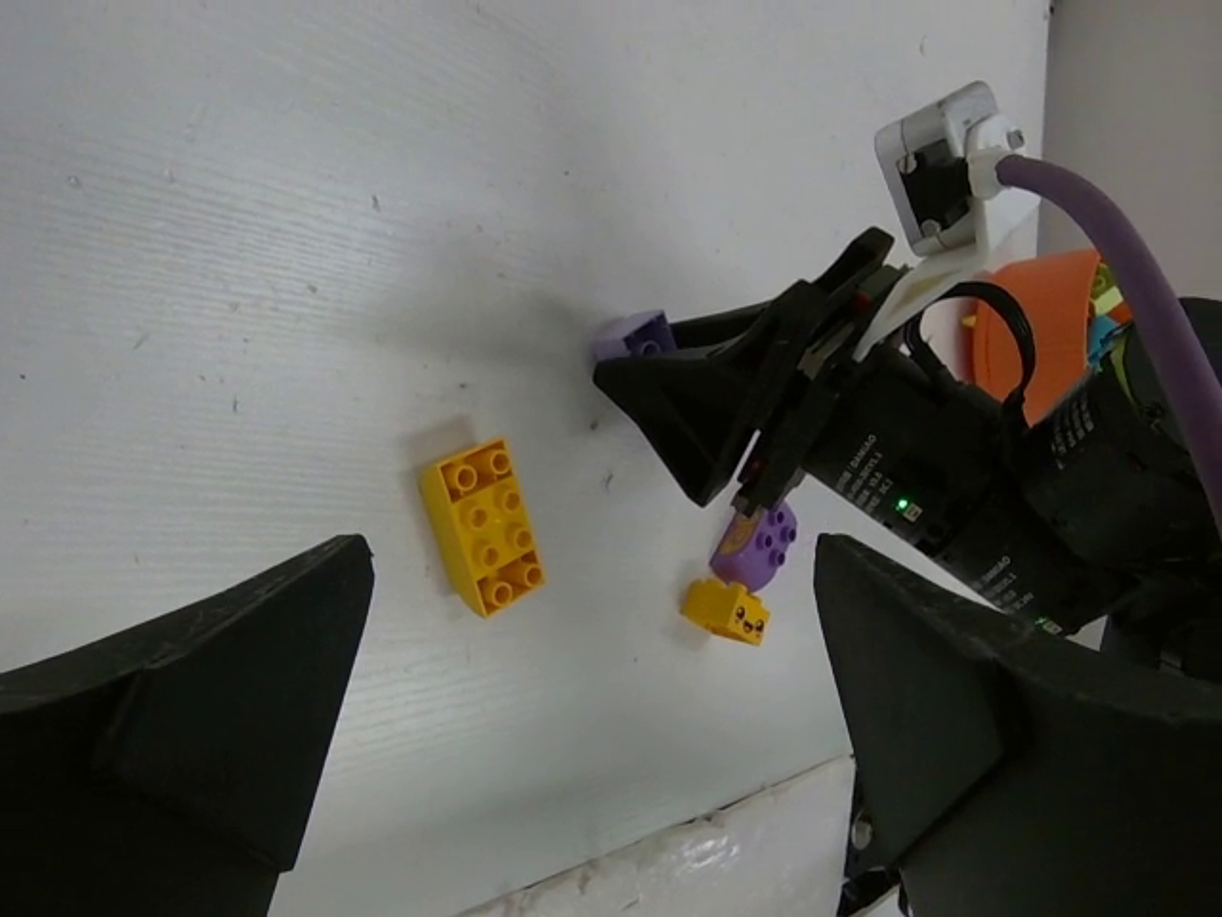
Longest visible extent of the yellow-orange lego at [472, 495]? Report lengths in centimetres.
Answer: 6.1 centimeters
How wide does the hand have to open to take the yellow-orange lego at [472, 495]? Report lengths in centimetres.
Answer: 3.5 centimeters
